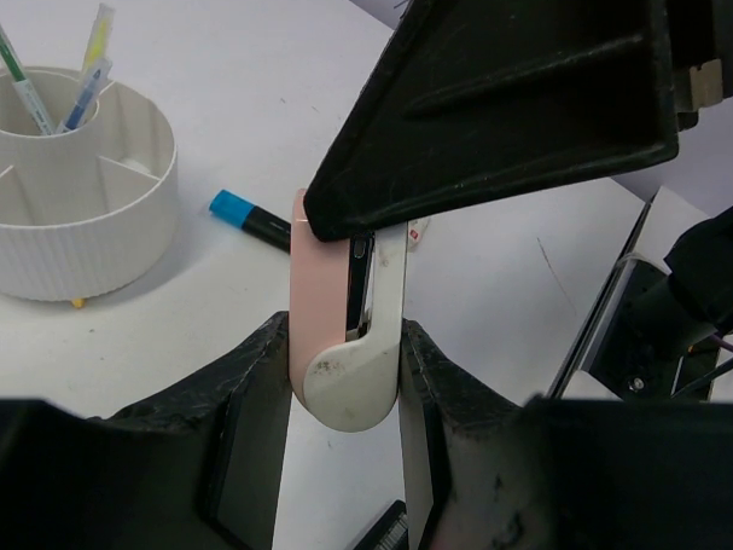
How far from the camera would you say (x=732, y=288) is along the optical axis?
1.171 feet

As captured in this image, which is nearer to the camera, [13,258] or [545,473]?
[545,473]

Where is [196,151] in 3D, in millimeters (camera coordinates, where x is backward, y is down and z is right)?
(-447, -117, -161)

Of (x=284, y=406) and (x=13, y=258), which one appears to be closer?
(x=284, y=406)

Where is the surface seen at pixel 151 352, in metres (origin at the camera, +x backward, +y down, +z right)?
(-0.321, 0.053, -0.147)

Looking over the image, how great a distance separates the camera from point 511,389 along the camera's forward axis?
390 millimetres

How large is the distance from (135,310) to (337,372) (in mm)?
259

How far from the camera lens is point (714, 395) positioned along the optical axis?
458 millimetres

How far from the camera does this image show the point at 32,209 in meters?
0.286

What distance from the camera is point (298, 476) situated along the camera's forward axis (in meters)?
0.301

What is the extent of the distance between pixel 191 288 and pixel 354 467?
177mm

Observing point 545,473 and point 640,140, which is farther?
point 640,140

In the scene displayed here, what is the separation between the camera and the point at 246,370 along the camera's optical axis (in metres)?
0.098

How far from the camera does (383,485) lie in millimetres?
313

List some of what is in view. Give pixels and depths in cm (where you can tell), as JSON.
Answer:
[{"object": "blue-and-black highlighter", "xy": [250, 218], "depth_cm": 39.8}, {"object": "round white divided cup", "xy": [81, 218]}]

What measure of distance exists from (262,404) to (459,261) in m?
0.379

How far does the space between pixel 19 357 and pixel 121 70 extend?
0.329 metres

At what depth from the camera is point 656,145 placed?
0.095 meters
